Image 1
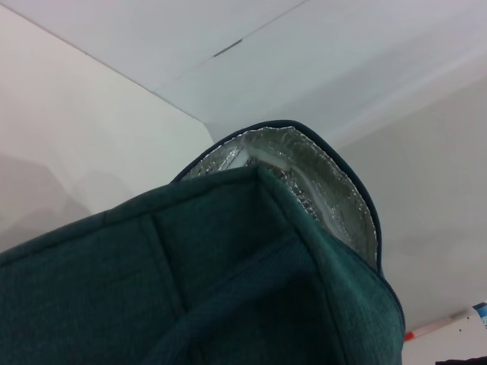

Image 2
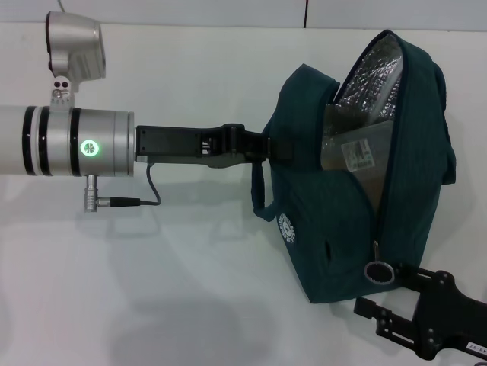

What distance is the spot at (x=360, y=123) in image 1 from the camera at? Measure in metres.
1.29 m
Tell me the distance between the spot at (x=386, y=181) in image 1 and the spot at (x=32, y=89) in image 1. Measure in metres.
1.21 m
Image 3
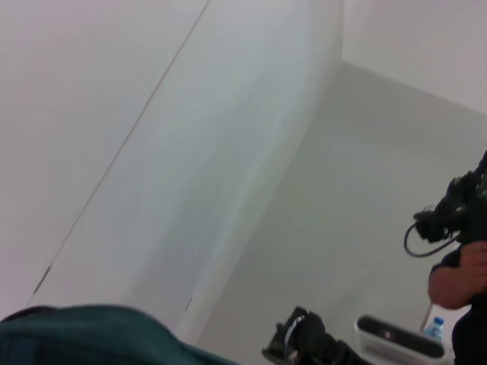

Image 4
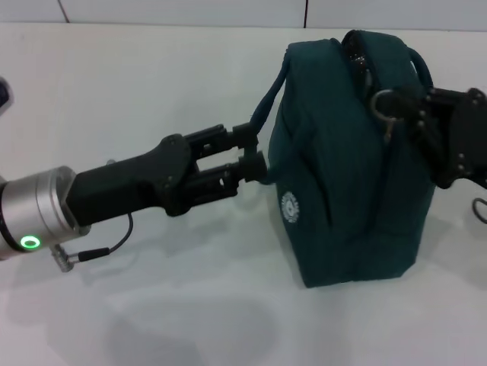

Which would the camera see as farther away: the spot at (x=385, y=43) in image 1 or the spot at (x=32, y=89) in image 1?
the spot at (x=385, y=43) in image 1
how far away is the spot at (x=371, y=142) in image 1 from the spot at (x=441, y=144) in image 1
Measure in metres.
0.20 m
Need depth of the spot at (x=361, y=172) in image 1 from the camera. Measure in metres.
1.44 m
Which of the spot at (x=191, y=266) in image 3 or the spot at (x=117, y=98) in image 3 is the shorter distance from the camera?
the spot at (x=117, y=98) in image 3
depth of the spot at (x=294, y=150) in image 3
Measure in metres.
1.59 m
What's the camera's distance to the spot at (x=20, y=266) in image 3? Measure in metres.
0.59 m
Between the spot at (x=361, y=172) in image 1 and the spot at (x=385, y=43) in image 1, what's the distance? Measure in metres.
0.68 m
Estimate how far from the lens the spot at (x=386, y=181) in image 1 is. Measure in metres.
1.43 m
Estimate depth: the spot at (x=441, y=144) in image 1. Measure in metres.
1.40 m
